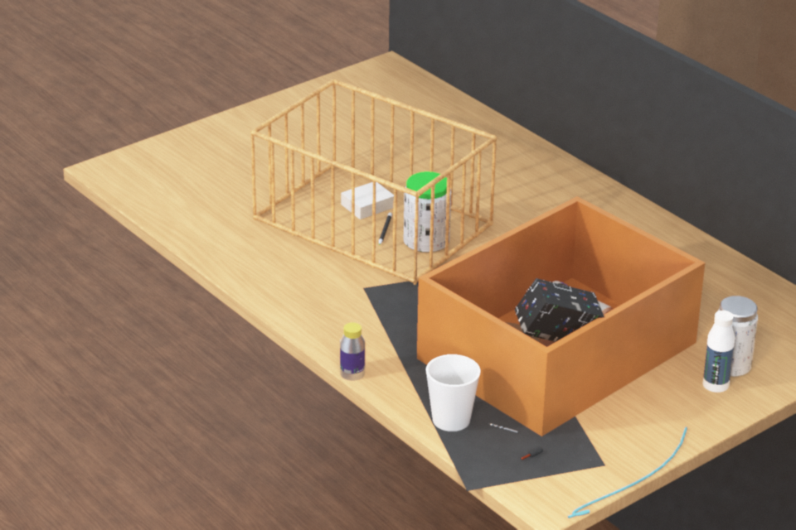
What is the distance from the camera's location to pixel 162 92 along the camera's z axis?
619.9 centimetres

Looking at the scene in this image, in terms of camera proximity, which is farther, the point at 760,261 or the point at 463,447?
the point at 760,261

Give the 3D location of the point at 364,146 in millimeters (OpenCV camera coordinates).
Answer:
(-69, -244, 4248)

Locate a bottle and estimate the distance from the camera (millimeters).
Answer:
(719,353), 3508 millimeters

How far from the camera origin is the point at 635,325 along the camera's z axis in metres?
3.504

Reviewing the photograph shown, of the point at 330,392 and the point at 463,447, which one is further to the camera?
the point at 330,392

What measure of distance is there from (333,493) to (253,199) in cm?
92.5

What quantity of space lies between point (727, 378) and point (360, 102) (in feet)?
3.950

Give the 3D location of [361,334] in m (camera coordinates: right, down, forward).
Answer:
(-0.063, 0.120, 3.535)

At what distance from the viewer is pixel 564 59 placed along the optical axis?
163.07 inches

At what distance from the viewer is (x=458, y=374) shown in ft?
11.377

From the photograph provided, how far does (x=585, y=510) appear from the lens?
327.6 cm

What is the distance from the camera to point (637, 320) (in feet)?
11.492

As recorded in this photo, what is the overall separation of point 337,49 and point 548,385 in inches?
126.38

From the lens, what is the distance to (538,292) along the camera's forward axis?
340.9 centimetres

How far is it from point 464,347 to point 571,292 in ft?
0.686

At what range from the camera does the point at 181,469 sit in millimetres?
4697

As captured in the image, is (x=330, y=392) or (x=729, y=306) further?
(x=330, y=392)
